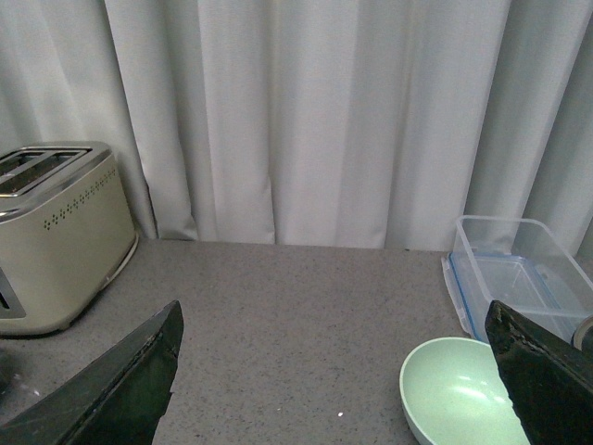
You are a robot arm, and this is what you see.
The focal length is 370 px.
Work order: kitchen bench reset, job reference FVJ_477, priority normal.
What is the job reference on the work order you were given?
The job reference is FVJ_477.
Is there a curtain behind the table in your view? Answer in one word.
Yes
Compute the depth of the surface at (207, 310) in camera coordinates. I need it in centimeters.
51.4 cm.
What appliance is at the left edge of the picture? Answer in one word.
Toaster
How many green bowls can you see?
Just one
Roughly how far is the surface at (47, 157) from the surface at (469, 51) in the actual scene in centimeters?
60.5 cm.
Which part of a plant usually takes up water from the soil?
The roots
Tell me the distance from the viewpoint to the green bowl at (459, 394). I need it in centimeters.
38.9 cm.
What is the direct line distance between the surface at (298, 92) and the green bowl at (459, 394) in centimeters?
42.9 cm.
